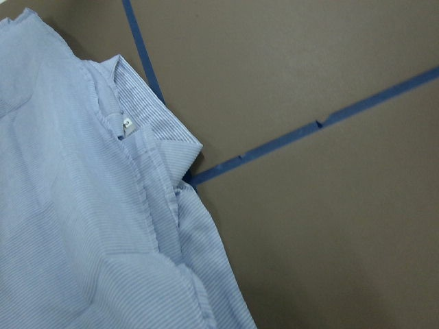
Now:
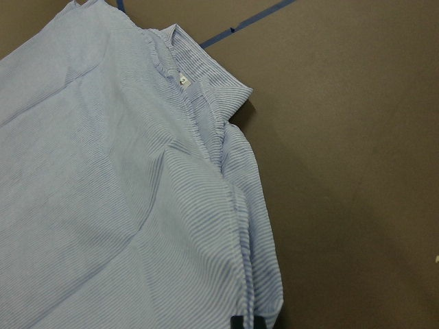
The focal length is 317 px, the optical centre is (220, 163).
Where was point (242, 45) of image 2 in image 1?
[338, 150]
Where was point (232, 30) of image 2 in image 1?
[319, 123]
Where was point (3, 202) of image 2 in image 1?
out of view
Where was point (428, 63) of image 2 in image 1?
out of view
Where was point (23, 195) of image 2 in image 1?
out of view
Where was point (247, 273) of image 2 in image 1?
out of view
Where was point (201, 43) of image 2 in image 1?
[275, 138]
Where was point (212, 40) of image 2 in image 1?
[291, 136]
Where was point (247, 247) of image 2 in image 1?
out of view
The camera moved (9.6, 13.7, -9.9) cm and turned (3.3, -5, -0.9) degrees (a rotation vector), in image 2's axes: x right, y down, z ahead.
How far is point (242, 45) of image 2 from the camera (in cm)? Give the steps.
Match in image 1: (338, 150)
Lens distortion: small
With the camera's turn undone = (338, 150) rotated by (-3.3, 5, 0.9) degrees = (371, 170)
Disparity in x = 371 - 242 = 129 px
Pixels from centre = 371 - 220 = 151 px
Depth = (focal length * move right - pixels from centre * move ahead) / disparity = (317 * 9.6 - 151 * (-9.9)) / 129 = (3043.2 - (-1494.9)) / 129 = 4538.1 / 129 = 35.2 cm
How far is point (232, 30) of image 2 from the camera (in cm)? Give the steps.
Match in image 1: (319, 123)
Lens distortion: small
With the camera's turn undone = (319, 123) rotated by (-3.3, 5, 0.9) degrees = (350, 142)
Disparity in x = 350 - 232 = 118 px
Pixels from centre = 350 - 220 = 130 px
Depth = (focal length * move right - pixels from centre * move ahead) / disparity = (317 * 9.6 - 130 * (-9.9)) / 118 = (3043.2 - (-1287)) / 118 = 4330.2 / 118 = 36.7 cm
